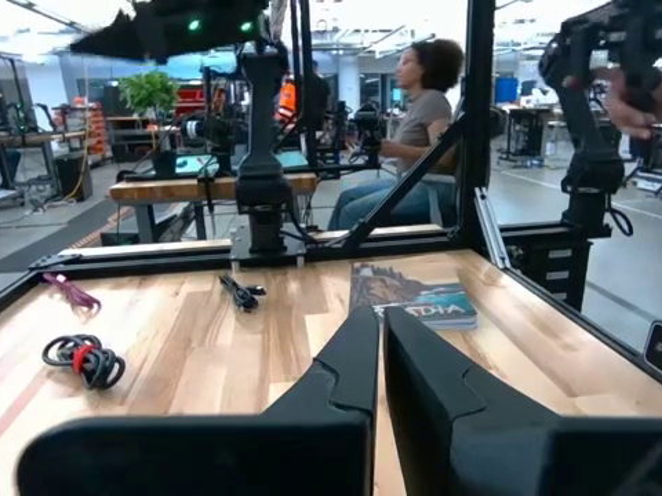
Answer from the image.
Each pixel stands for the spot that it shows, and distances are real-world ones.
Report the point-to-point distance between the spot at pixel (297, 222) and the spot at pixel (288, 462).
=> 0.739 m
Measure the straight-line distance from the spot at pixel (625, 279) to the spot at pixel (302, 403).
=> 3.253 m
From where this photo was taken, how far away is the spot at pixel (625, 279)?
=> 2.722 m
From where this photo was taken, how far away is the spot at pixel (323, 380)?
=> 0.069 m
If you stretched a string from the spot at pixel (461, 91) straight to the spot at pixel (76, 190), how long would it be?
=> 5.323 m
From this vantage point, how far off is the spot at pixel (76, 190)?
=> 5.075 m
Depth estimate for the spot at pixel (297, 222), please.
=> 0.770 m
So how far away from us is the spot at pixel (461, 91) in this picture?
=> 0.731 m
